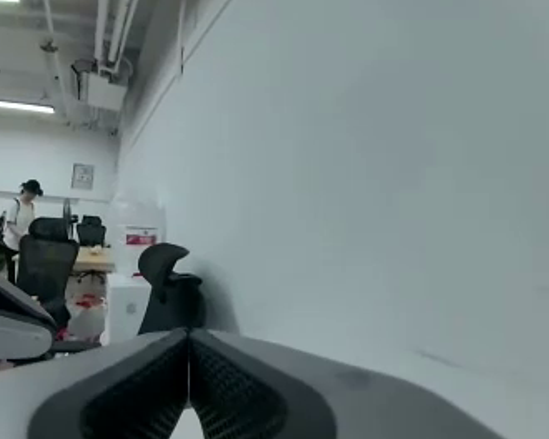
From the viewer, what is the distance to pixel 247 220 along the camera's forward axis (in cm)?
73.5

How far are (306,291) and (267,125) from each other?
441 millimetres

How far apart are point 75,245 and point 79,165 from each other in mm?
4350

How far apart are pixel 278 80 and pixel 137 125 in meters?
2.723

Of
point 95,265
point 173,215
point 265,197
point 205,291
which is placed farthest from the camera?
point 95,265

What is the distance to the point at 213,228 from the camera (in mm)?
897

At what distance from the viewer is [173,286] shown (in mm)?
834

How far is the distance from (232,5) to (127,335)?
1.799 m

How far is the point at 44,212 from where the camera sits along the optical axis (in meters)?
3.901

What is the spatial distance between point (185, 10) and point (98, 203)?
5.030m

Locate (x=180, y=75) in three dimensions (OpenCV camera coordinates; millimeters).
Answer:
(-535, -909, 1352)

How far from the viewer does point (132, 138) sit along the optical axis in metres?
2.893

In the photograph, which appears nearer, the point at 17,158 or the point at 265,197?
the point at 265,197

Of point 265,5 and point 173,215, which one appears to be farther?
point 173,215

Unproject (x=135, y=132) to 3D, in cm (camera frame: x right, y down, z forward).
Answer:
(-168.3, -112.3, 269.5)

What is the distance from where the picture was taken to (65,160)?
4.187 meters

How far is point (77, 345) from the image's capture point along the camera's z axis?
84.8 centimetres

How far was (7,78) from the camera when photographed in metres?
2.333

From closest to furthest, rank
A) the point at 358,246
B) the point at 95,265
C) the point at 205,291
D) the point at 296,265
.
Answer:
the point at 358,246
the point at 296,265
the point at 205,291
the point at 95,265

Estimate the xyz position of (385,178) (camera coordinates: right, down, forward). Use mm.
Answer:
(187, -66, 431)

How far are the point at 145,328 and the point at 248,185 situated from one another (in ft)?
2.508

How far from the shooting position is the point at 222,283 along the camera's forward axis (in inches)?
32.13

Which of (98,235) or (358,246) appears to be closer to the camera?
(358,246)
